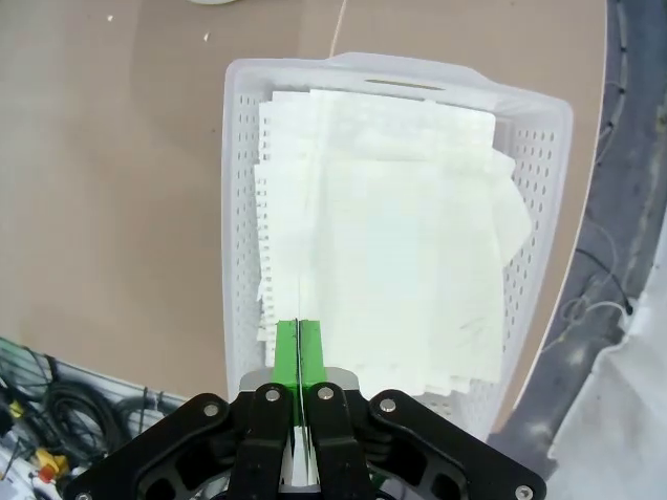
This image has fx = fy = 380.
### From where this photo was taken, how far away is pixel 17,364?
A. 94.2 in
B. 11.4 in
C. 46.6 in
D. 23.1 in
D.

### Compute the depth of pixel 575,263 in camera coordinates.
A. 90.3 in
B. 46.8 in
B.

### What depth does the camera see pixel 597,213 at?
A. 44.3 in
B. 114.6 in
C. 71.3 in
A.

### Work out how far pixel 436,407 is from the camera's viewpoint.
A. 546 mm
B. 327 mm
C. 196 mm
B.

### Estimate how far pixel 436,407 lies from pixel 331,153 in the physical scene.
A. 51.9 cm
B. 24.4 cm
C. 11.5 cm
B.

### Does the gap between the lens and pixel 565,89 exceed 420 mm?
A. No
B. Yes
A.

